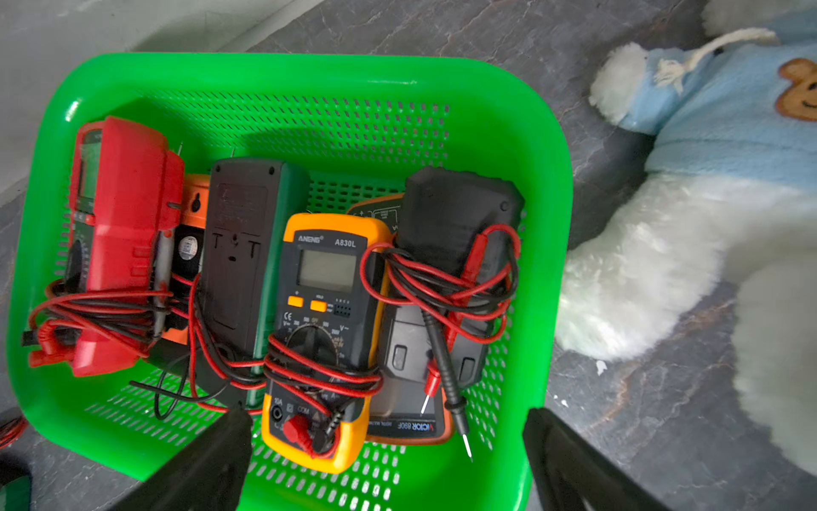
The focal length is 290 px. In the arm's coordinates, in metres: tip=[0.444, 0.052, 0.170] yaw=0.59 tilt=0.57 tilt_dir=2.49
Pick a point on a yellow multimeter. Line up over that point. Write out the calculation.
Yellow multimeter: at (327, 316)
Where the gripper would land: (421, 359)
Offset right in the picture ~ -0.054 m
Offset up in the picture ~ 0.023 m
Picture right, in the arm's axes = (cos(yaw), sin(yaw)) = (cos(0.59), sin(0.59)) = (0.831, 0.556)
Picture up, in the arm's axes = (-sin(yaw), cos(yaw)) = (-0.556, 0.831)
Move = offset right * picture right + offset up * picture up = -0.054 * (0.831, 0.556) + 0.023 * (-0.556, 0.831) = (-0.058, -0.011) m
Target = tip + move = (0.444, 0.052) + (-0.058, -0.011) = (0.386, 0.041) m
Length of the move = sqrt((-0.058)**2 + (-0.011)**2) = 0.059 m
Lined up before moving (within 0.02 m)? 0.059 >= 0.02, so no
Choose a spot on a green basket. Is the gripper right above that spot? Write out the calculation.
Green basket: at (361, 119)
Where the gripper would land: (421, 359)
Offset right in the picture ~ -0.042 m
Offset up in the picture ~ 0.145 m
Picture right, in the arm's axes = (cos(yaw), sin(yaw)) = (cos(0.59), sin(0.59)) = (0.831, 0.556)
Picture up, in the arm's axes = (-sin(yaw), cos(yaw)) = (-0.556, 0.831)
Move = offset right * picture right + offset up * picture up = -0.042 * (0.831, 0.556) + 0.145 * (-0.556, 0.831) = (-0.116, 0.097) m
Target = tip + move = (0.444, 0.052) + (-0.116, 0.097) = (0.328, 0.149) m
Length of the move = sqrt((-0.116)**2 + 0.097**2) = 0.151 m
Lined up (within 0.02 m)? 0.151 >= 0.02, so no
